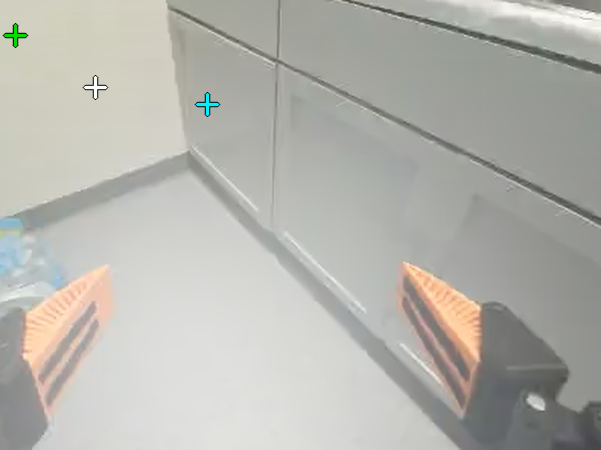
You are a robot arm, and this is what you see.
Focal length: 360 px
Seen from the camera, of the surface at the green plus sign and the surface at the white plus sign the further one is the surface at the white plus sign.
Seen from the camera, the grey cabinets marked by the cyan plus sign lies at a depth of 113.6 centimetres.
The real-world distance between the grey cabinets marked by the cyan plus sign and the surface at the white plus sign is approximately 37.3 centimetres.
